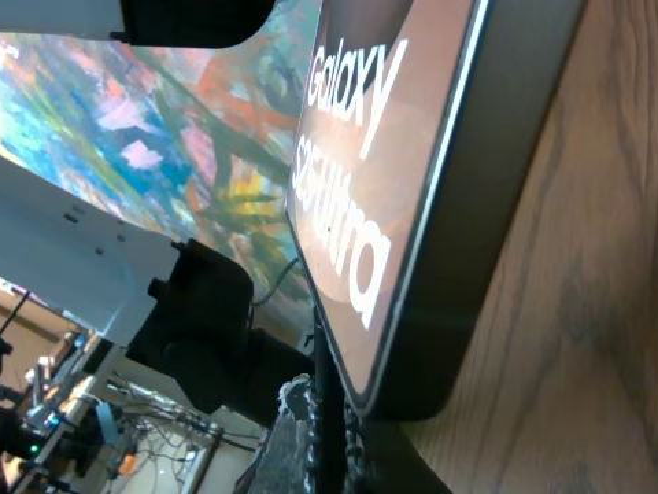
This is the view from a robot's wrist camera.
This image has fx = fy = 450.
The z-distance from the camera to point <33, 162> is 144 centimeters.
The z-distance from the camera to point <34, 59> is 105 centimeters.
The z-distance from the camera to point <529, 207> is 33 centimeters.
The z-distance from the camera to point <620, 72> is 33 centimeters.
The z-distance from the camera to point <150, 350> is 28 centimeters.
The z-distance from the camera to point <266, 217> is 124 centimeters.
